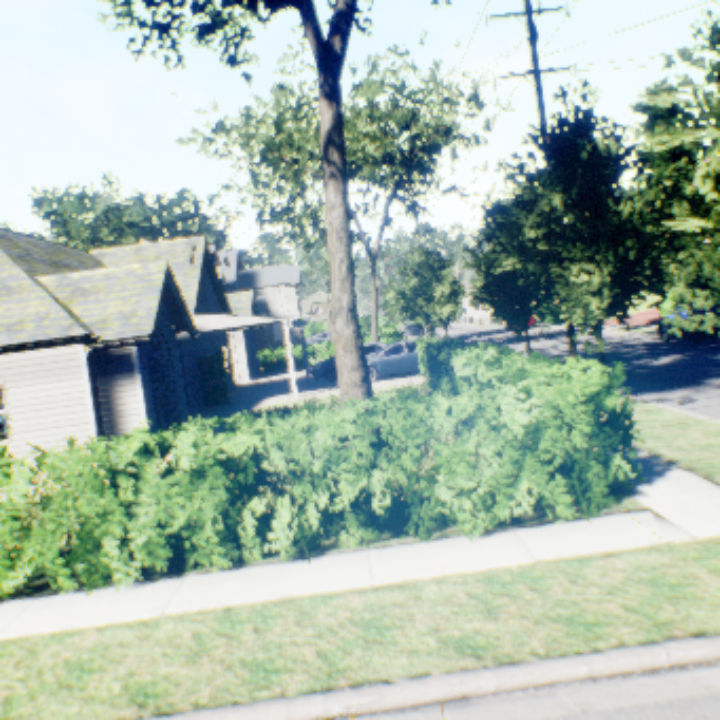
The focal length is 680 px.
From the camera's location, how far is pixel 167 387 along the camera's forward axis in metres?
20.6

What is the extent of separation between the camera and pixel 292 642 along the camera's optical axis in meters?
6.18

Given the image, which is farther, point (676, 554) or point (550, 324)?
point (550, 324)

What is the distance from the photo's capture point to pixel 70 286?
1941 cm

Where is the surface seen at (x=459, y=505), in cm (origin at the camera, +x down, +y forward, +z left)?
(175, 827, -121)

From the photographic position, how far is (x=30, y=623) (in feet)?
24.7

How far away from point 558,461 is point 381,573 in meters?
2.54

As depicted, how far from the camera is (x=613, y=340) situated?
116 ft

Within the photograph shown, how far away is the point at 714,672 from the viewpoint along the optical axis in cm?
502

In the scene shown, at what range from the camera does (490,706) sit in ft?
16.4

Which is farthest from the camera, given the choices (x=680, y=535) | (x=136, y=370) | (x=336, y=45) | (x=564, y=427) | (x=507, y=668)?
(x=136, y=370)

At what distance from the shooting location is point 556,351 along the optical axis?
3347 cm

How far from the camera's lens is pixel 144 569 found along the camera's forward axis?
9006 mm

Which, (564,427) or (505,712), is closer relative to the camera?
(505,712)

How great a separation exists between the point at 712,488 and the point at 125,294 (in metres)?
15.4

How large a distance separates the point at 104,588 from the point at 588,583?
5.59 m

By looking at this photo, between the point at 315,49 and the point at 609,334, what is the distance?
102ft

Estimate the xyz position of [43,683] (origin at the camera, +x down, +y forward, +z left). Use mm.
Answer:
(2823, 6105, 2778)

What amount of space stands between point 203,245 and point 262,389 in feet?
26.4

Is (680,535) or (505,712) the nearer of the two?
(505,712)

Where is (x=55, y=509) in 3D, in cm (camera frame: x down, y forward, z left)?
(179, 828, 366)

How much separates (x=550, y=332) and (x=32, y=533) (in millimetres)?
46127

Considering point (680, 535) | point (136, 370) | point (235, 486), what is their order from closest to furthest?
point (680, 535) < point (235, 486) < point (136, 370)
